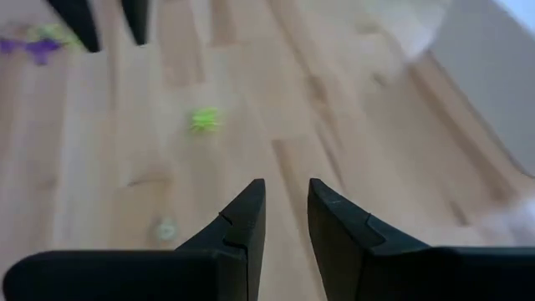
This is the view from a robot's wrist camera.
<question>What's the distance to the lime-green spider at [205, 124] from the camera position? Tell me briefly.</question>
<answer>The depth is 24.5 centimetres.</answer>
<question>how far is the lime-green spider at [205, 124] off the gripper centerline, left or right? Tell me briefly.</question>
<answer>6.5 centimetres to the left or so.</answer>
